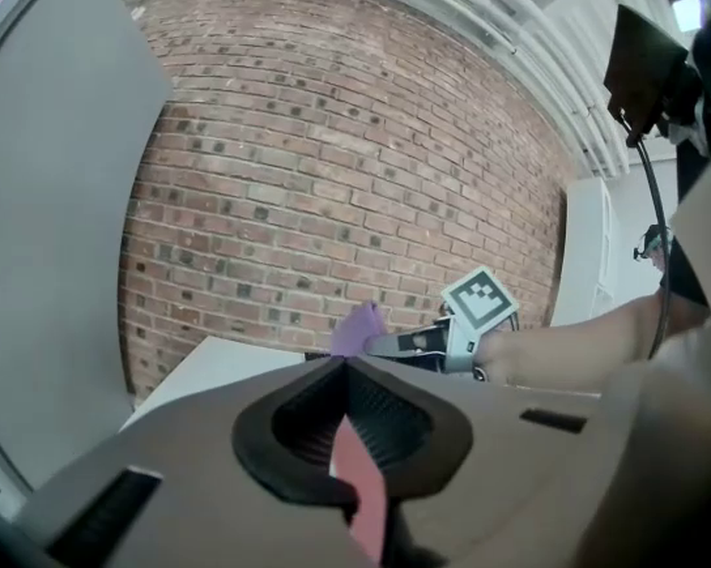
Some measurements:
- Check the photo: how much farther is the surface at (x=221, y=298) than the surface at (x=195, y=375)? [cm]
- 17.0 centimetres
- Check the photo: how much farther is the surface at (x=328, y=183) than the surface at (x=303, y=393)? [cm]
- 47.7 centimetres
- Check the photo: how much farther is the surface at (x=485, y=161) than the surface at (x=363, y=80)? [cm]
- 20.9 centimetres
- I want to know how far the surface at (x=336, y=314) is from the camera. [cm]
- 64.0 centimetres
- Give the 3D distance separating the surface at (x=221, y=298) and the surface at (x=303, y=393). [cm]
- 59.3 centimetres
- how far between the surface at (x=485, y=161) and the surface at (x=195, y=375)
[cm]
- 127.6 centimetres
